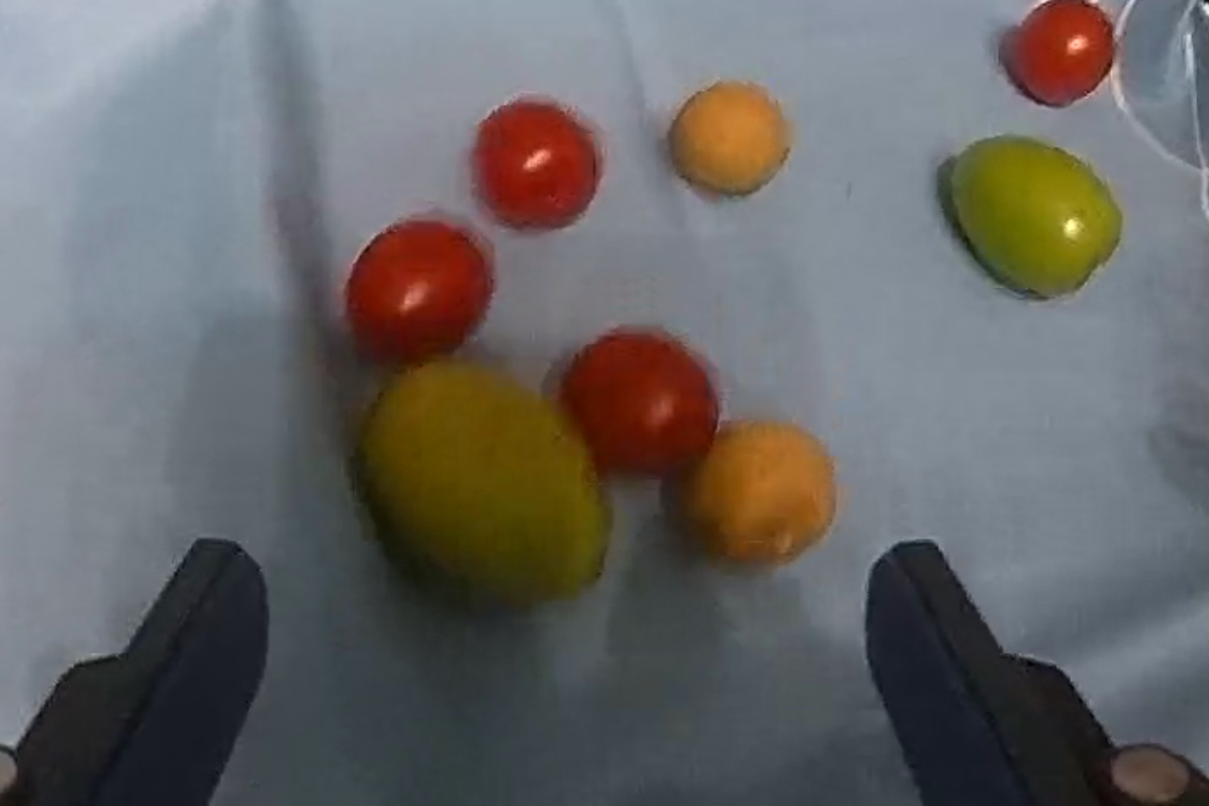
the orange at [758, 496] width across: 2.5 centimetres
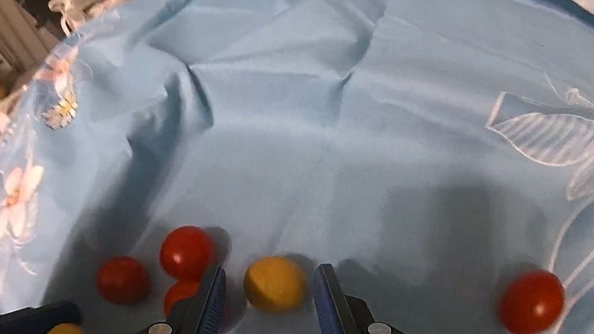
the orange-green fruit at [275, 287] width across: 2.6 centimetres
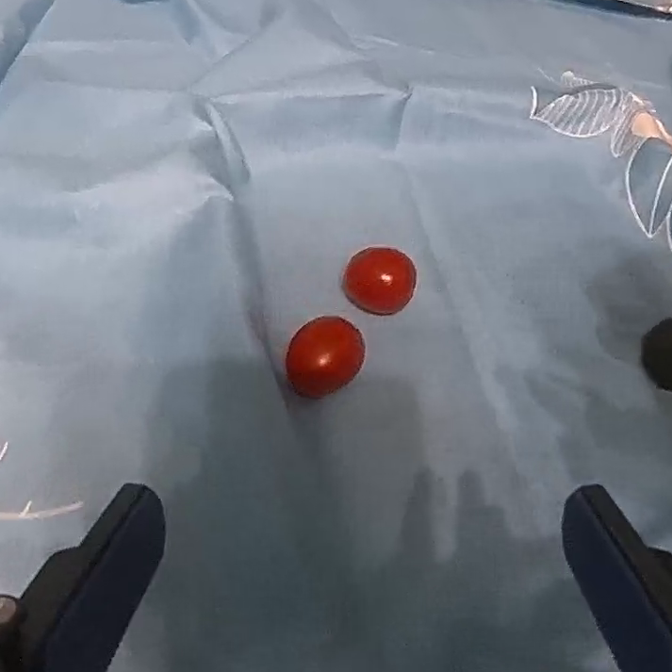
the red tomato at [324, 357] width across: 2.9 centimetres
